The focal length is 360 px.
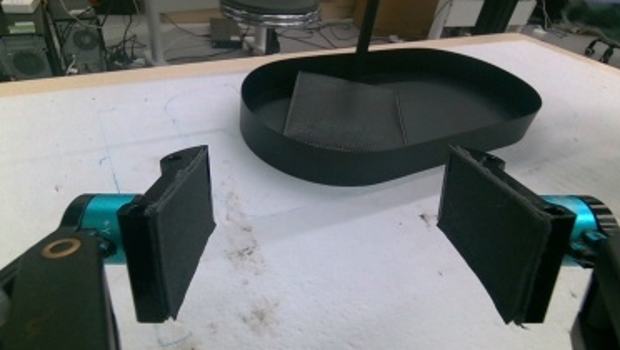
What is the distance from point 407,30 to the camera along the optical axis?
2582mm

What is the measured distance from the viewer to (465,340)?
7.02 inches

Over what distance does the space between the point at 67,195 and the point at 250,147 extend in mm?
123

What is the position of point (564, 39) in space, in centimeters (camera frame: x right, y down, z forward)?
(213.8, -114.5, 308.7)

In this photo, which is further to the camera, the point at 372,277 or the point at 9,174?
the point at 9,174

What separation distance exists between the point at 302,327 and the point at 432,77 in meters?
0.34

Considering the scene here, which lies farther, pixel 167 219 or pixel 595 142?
pixel 595 142

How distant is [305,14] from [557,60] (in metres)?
0.72

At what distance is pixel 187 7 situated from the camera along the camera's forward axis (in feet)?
5.47

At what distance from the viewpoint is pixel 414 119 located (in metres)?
0.34

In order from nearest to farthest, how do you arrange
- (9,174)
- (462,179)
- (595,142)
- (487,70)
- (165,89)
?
(462,179), (9,174), (165,89), (595,142), (487,70)

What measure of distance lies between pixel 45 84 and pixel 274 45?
0.88 m

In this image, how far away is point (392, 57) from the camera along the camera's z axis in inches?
15.80

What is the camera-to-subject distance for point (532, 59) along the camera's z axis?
1.773 ft

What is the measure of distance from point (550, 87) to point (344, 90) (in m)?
0.30

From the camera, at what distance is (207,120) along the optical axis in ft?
0.98

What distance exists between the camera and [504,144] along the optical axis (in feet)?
1.06

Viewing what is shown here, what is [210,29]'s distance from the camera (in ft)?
7.10

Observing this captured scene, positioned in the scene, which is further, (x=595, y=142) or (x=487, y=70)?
(x=487, y=70)

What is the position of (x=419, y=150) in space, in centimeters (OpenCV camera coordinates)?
(7.7, -1.7, 26.1)

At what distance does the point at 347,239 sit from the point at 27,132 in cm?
24.5

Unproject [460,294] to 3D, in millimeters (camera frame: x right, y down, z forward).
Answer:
(81, 64, 199)

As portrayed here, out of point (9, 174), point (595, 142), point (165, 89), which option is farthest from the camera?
point (595, 142)
